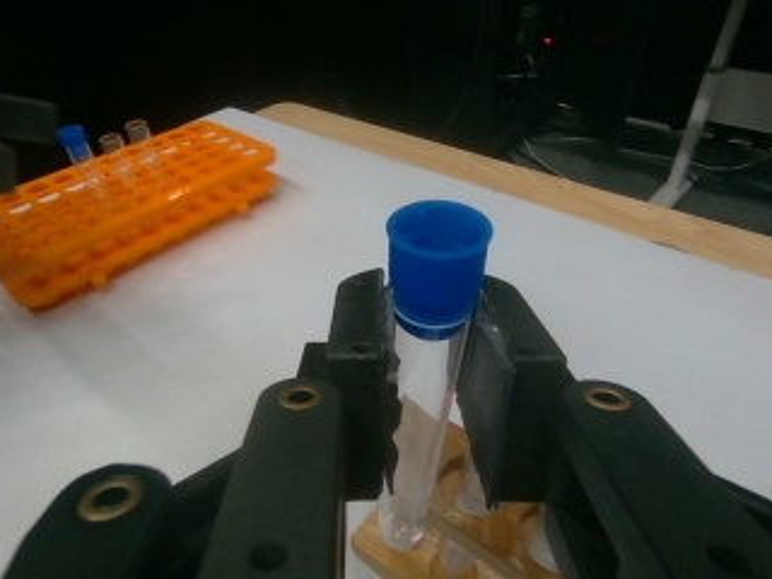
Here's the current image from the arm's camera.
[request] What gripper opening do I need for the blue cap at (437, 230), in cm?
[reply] About 1.3cm.
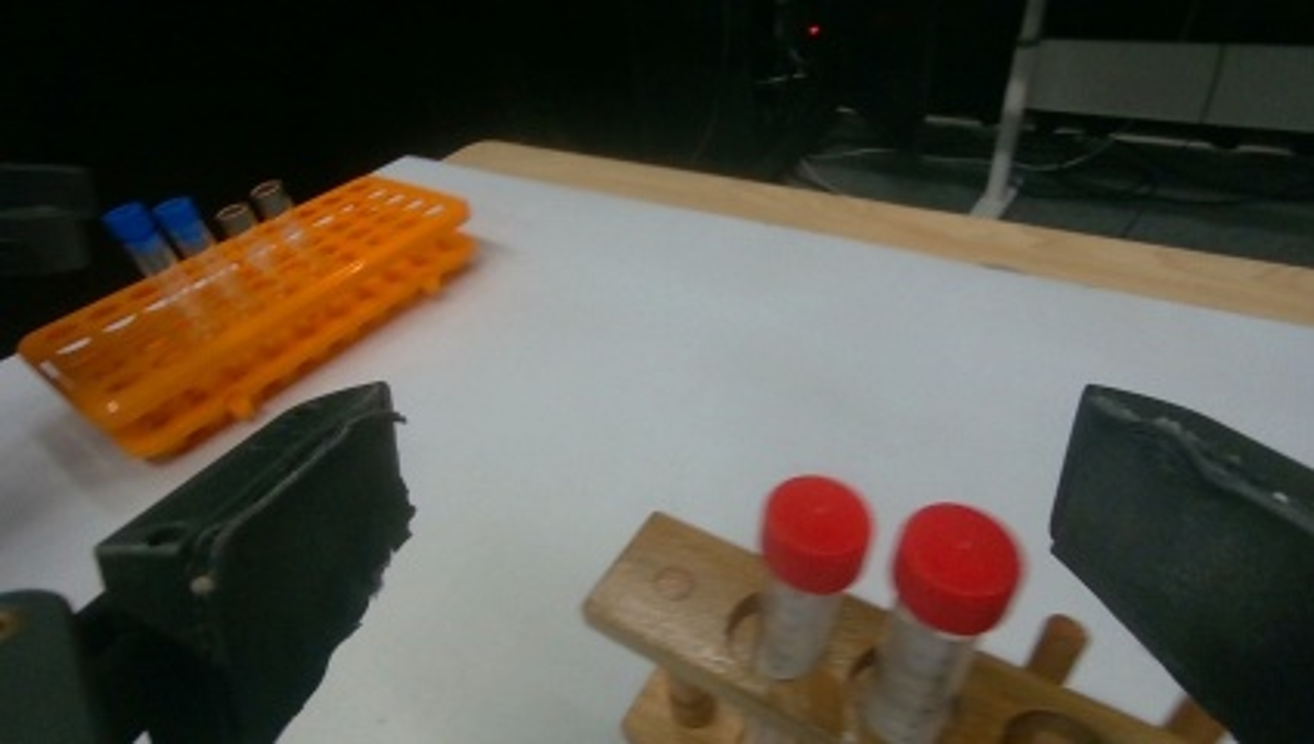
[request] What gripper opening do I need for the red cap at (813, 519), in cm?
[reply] About 1.9cm.
